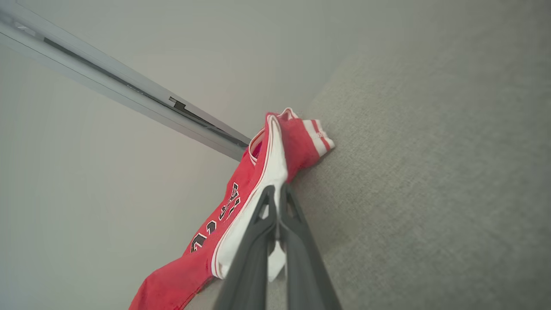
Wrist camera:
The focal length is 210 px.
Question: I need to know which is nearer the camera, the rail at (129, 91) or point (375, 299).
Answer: point (375, 299)

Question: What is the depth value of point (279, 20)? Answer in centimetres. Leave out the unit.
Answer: 40.5

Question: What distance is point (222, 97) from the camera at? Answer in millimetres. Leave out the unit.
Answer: 465

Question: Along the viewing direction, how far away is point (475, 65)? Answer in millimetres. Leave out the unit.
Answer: 139

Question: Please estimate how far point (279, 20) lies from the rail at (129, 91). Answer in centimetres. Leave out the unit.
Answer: 33.2

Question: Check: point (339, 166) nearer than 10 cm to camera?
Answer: no

